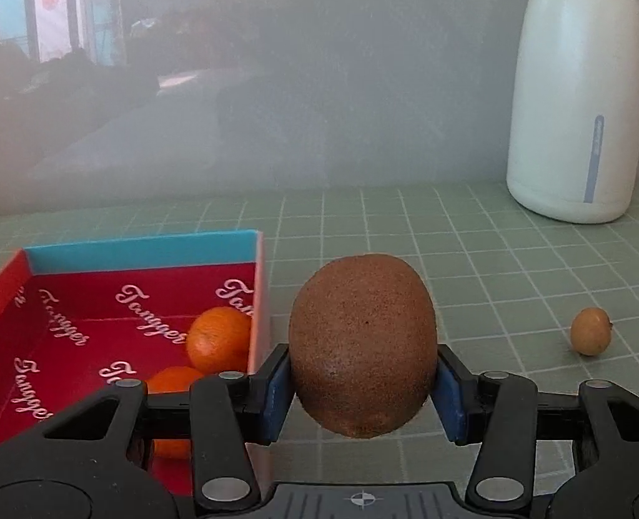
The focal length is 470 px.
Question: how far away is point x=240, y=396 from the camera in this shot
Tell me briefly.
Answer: It's roughly 4.0 inches from the lens.

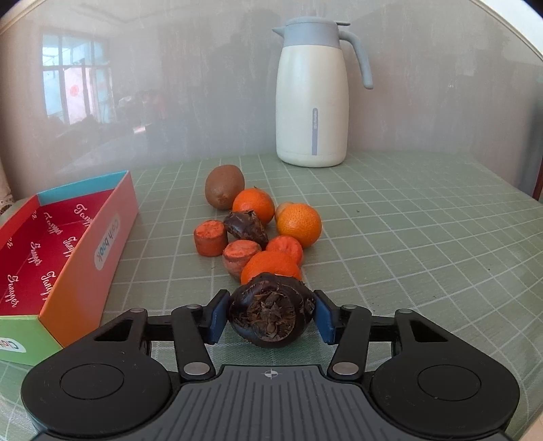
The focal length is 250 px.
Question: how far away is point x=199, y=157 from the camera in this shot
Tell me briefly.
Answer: It's roughly 19.1 inches from the lens.

